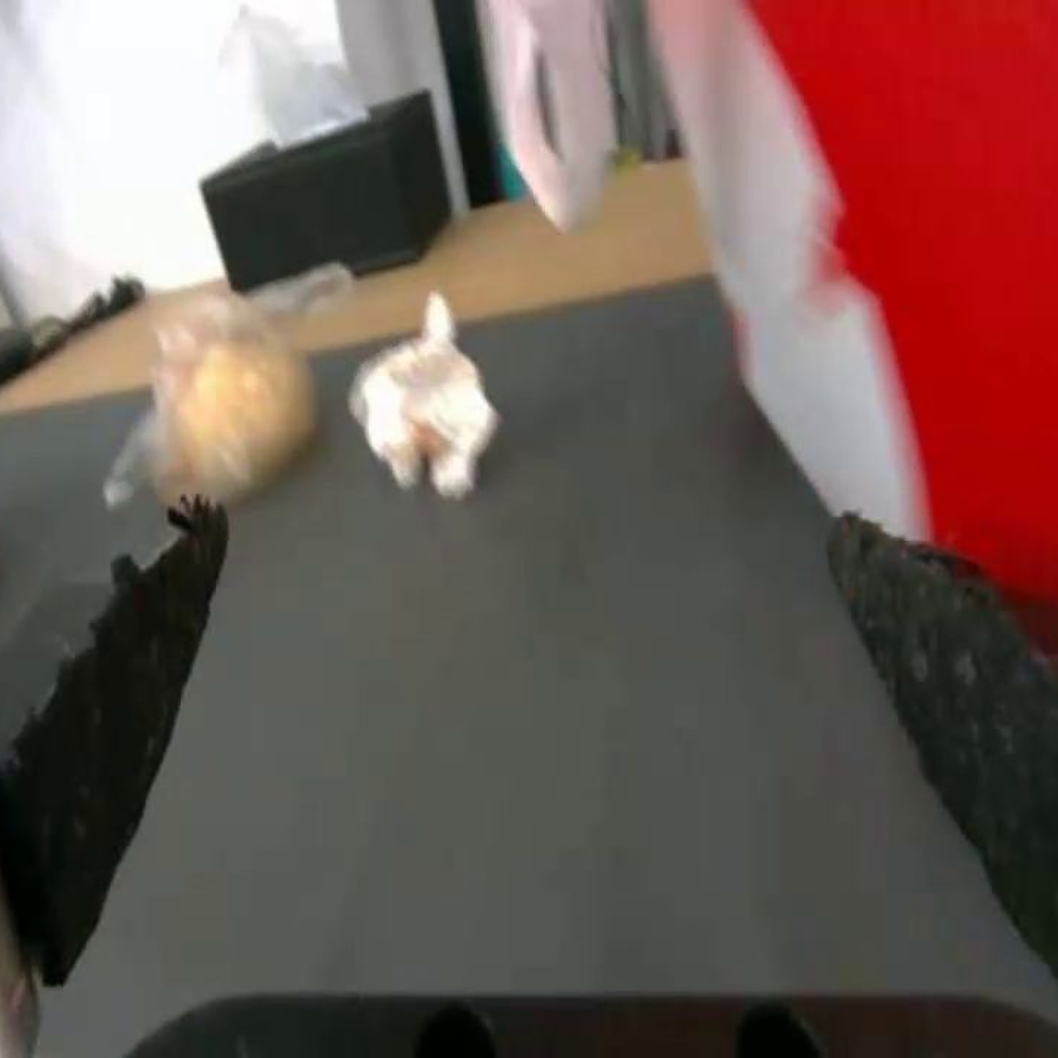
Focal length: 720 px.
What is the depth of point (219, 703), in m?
0.27
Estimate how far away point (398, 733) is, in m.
0.24
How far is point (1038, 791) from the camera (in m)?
0.08
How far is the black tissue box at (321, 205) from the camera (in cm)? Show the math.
Real size: about 23.0 cm
Edge pixels: (216, 238), (443, 168)
Apparent size = sqrt((443 - 216)^2 + (238 - 168)^2) = 238 px
Distance from the camera = focal length * real size / apparent size = 720 * 23.0 / 238 = 69.6 cm
